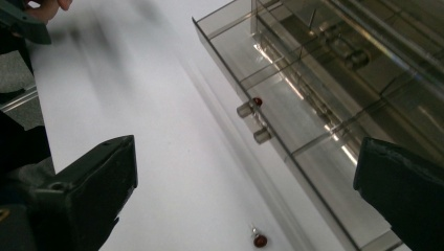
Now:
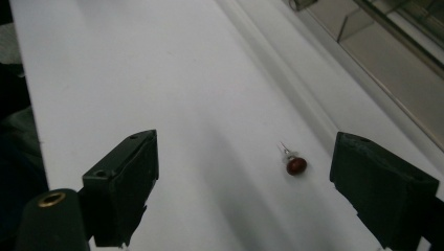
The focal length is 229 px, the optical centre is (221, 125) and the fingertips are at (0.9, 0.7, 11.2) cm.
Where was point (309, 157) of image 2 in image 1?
[269, 233]
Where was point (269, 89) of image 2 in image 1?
[243, 179]
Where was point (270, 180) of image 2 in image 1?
[243, 250]
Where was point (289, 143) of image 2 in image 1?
[256, 222]
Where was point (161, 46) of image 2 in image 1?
[164, 137]
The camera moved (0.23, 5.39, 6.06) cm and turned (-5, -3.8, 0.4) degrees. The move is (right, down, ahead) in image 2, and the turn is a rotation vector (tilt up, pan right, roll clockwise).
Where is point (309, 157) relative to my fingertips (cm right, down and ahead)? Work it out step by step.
Same point in image 1: (269, 233)
Lens distortion: small
Corrected for the turn = (269, 233) rotated by (5, 3.8, -0.4) degrees = (284, 211)
Shift in y = 211 - 157 = 54 px
Pixels from centre = 211 - 125 = 86 px
Depth = (focal length * move down - pixels from centre * move ahead) / shift = (229 * 5.39 - 86 * 6.06) / 54 = (1234.31 - 521.16) / 54 = 713.15 / 54 = 13.2 cm
Right of the camera = (x - centre x) * depth / focal length = (309 - 221) * 13.2 / 229 = 5.1 cm
Down from the camera = (y - centre y) * depth / focal length = (157 - 125) * 13.2 / 229 = 1.8 cm
From the fingertips = (right, down, depth) - fingertips = (5.1, 1.8, 13.2) - (0.9, 0.7, 11.2) = (4.2, 1.1, 2.0) cm
Is that point where the fingertips would close? maybe
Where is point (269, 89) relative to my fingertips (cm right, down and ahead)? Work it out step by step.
Same point in image 1: (243, 179)
Lens distortion: small
Corrected for the turn = (243, 179) rotated by (5, 3.8, -0.4) degrees = (258, 158)
Shift in y = 158 - 89 = 69 px
Pixels from centre = 158 - 125 = 33 px
Depth = (focal length * move down - pixels from centre * move ahead) / shift = (229 * 5.39 - 33 * 6.06) / 69 = (1234.31 - 199.98) / 69 = 1034.33 / 69 = 15.0 cm
Right of the camera = (x - centre x) * depth / focal length = (269 - 221) * 15.0 / 229 = 3.1 cm
Down from the camera = (y - centre y) * depth / focal length = (89 - 125) * 15.0 / 229 = -2.4 cm
From the fingertips = (right, down, depth) - fingertips = (3.1, -2.4, 15.0) - (0.9, 0.7, 11.2) = (2.2, -3.1, 3.8) cm
Is that point where the fingertips would close? no
